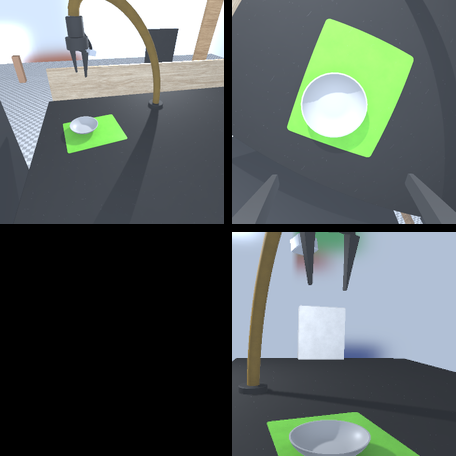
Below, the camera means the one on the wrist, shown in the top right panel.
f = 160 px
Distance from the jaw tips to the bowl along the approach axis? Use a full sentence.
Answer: Moving straight along its axis, the tool tip reaches the level of the bowl after 10.9 in.
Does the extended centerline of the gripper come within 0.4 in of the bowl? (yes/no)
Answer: no
